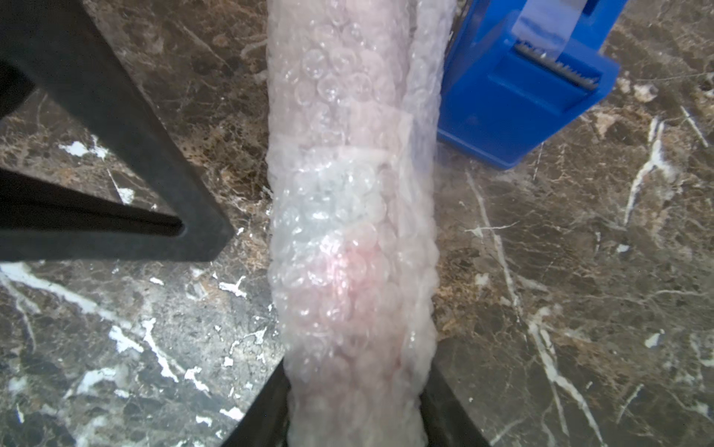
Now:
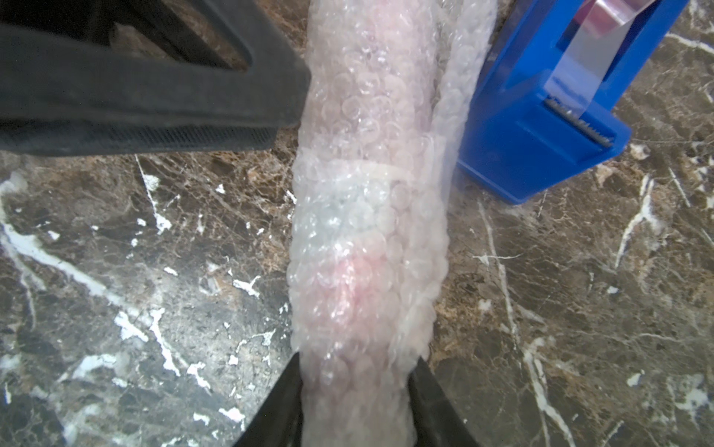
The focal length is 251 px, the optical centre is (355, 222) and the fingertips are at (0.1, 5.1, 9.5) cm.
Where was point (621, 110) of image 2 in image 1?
[621, 49]
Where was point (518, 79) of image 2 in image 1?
[488, 27]
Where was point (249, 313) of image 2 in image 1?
[238, 314]
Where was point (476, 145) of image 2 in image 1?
[453, 110]
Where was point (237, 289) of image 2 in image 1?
[224, 291]
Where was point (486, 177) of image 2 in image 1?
[470, 144]
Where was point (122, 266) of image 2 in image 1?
[109, 282]
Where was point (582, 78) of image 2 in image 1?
[558, 13]
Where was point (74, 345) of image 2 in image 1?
[74, 362]
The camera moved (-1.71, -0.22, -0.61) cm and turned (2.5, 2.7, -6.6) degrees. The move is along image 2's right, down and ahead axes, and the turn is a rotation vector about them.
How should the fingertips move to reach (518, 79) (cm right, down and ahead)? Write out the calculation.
Match in image 1: (488, 27)
Lens distortion: small
With the camera's turn undone = (488, 27) rotated by (-2.5, -2.7, 6.6) degrees = (489, 63)
Shift in x = 489 − 518 = -29 px
Pixels from centre = 489 − 355 = 134 px
Depth = (focal length × move right − pixels from centre × move ahead) ÷ shift = (251 × (-1.71) − 134 × (-0.61)) ÷ (-29) = (-429.21 − (-81.74)) ÷ (-29) = -347.47 ÷ (-29) = 12.0 cm
Right of the camera ≈ 7.8 cm
Down from the camera ≈ -6.4 cm
Offset = (right, down, depth) − fingertips = (7.8, -6.4, 12.0) − (0.1, 5.1, 9.5) = (7.7, -11.5, 2.5) cm
Between the fingers? no
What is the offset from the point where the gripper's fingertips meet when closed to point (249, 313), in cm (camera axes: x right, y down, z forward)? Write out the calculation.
Match in image 1: (238, 314)
Lens distortion: small
With the camera's turn undone = (238, 314) rotated by (-2.5, -2.7, 6.6) degrees = (210, 314)
Shift in x = 210 − 249 = -39 px
Pixels from centre = 210 − 355 = -145 px
Depth = (focal length × move right − pixels from centre × move ahead) ÷ shift = (251 × (-1.71) − (-145) × (-0.61)) ÷ (-39) = (-429.21 − 88.45) ÷ (-39) = -517.66 ÷ (-39) = 13.3 cm
Right of the camera ≈ -5.7 cm
Down from the camera ≈ 4.5 cm
Offset = (right, down, depth) − fingertips = (-5.7, 4.5, 13.3) − (0.1, 5.1, 9.5) = (-5.8, -0.6, 3.8) cm
Between the fingers? no
